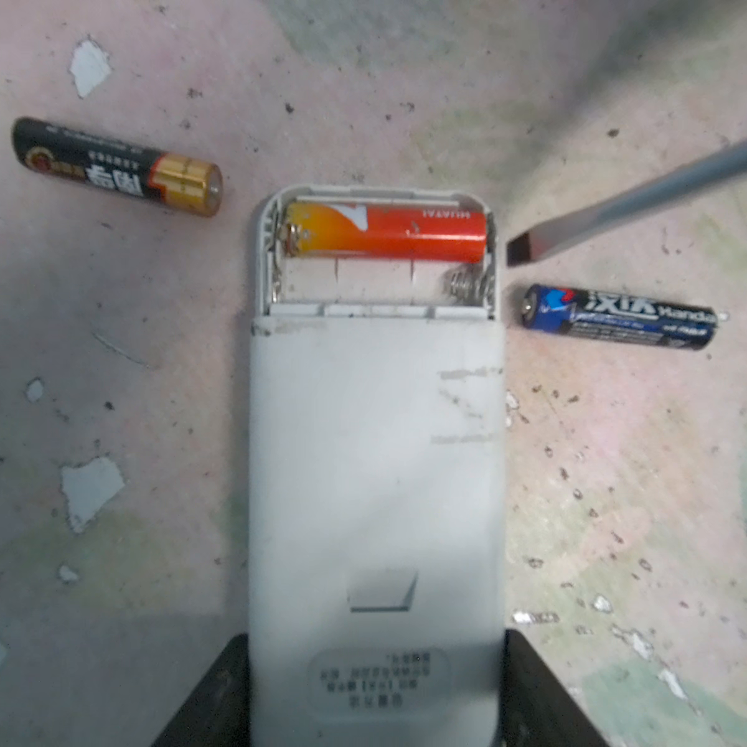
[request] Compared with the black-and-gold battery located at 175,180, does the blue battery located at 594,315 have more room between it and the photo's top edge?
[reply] yes
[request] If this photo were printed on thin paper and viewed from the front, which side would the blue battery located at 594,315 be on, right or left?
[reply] right
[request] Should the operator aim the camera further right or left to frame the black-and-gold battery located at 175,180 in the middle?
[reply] left
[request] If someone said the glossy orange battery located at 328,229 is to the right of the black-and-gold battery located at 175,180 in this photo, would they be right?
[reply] yes
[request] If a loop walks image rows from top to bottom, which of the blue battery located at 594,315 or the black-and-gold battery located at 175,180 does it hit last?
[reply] the blue battery
